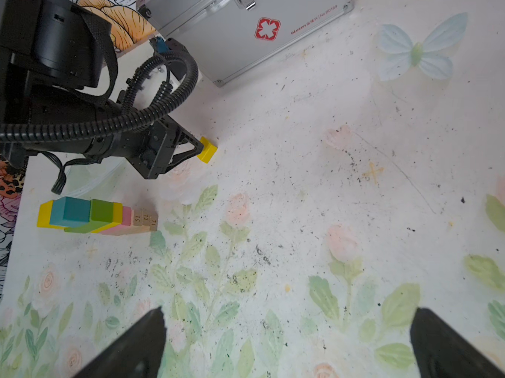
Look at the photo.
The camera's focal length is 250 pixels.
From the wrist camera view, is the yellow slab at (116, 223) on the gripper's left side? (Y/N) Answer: Y
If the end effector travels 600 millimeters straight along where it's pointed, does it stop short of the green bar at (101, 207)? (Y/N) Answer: N
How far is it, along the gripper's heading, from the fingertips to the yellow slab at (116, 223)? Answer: 250 millimeters in the pointing direction.
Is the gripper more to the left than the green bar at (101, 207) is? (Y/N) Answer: N
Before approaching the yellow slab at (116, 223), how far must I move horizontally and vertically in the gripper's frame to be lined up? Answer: Go 254 millimeters to the left and 137 millimeters down.
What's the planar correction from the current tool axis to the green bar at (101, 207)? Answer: In the end effector's frame, pointing the fingers straight at the green bar at (101, 207) calls for a shift of 265 millimeters to the left and 109 millimeters down.
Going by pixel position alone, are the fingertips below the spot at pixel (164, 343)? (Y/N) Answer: N.
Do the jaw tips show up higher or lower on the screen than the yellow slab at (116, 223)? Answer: The jaw tips are lower in the photo.
